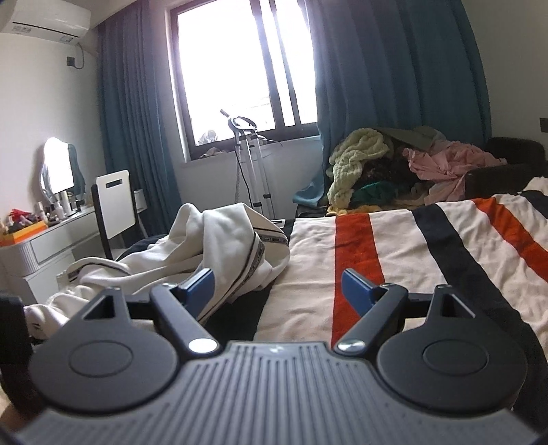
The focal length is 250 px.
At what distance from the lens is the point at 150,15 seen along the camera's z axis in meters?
1.510

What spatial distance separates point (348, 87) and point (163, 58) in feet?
4.833

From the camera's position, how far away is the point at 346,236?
58.3cm

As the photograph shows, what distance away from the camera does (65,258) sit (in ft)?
3.255

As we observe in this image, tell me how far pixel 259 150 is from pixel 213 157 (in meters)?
0.386

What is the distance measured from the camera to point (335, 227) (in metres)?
0.640

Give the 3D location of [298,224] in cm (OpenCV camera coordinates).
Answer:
(5.6, 3.2, 70.1)

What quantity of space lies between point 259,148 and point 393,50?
120.0 centimetres

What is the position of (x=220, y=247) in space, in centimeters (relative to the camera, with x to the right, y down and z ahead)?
(-9.0, 5.4, 38.7)

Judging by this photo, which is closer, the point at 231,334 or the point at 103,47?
the point at 231,334

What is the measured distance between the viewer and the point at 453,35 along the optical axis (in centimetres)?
125.2

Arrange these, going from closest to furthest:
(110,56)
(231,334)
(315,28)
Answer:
(231,334)
(315,28)
(110,56)

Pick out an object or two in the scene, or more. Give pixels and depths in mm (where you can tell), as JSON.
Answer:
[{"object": "white chair", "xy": [114, 205], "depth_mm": 1268}, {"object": "clothes steamer stand", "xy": [249, 161], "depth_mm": 1698}, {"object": "dresser", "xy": [40, 242]}, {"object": "bedspread", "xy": [377, 247], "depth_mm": 512}]

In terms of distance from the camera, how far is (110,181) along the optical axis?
1229mm

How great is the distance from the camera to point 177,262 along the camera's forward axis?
409mm

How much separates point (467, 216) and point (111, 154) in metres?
2.374

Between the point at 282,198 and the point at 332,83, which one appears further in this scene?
the point at 282,198

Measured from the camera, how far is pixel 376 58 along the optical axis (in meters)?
1.413
